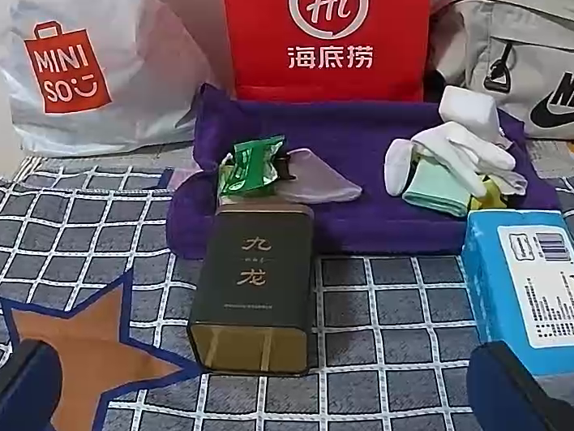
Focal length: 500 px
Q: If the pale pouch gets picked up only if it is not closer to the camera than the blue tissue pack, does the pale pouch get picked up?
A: yes
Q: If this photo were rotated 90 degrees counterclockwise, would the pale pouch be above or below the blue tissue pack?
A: below
